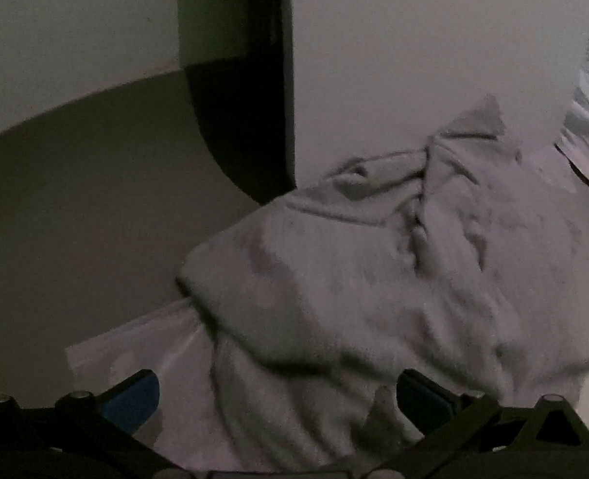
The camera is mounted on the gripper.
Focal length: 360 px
1. More than 0.38 m between the camera and the spot at (510, 160)? (Y/N)
N
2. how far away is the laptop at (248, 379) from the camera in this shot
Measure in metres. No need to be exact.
I don't see the laptop anywhere in the frame.
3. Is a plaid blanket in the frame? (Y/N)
N
4. Could you work out the distance between the spot at (59, 100) and the spot at (417, 314) (metres)? No need to be exact.
Looks like 0.24 m.
5. please estimate depth for the crumpled grey garment at (400, 284)
Measure in metres. No need to be exact.
I'd estimate 0.19 m.
